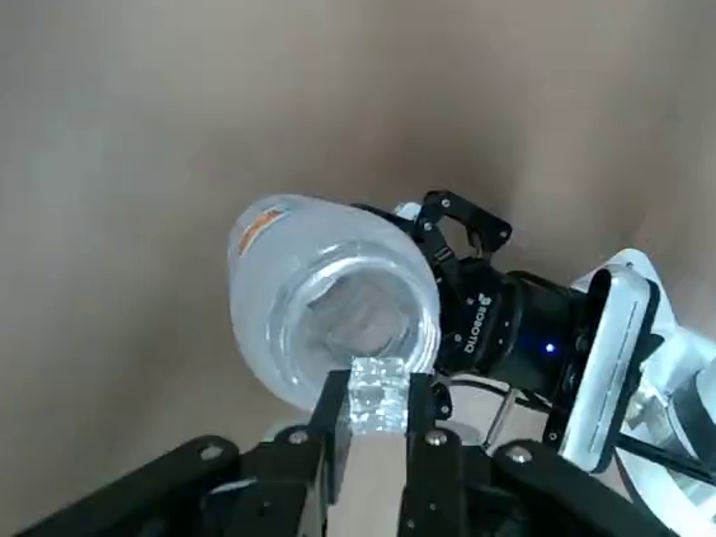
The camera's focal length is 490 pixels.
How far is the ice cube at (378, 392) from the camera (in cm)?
14.4
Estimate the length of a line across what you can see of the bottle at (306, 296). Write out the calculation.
True size: about 8.4 cm
Edges: (232, 323), (422, 255)
Size in pixels = sqrt((422 - 232)^2 + (323 - 255)^2) = 202 px
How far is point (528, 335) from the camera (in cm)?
31.6
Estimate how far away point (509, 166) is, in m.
0.459
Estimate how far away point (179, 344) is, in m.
0.376
